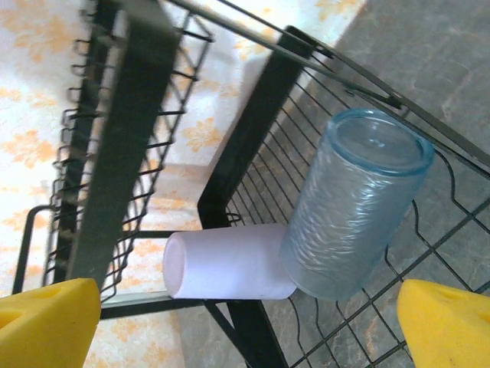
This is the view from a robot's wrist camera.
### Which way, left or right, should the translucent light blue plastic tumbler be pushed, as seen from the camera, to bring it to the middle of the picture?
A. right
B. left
B.

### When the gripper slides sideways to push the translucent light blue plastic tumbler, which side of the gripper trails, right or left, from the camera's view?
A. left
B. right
A.

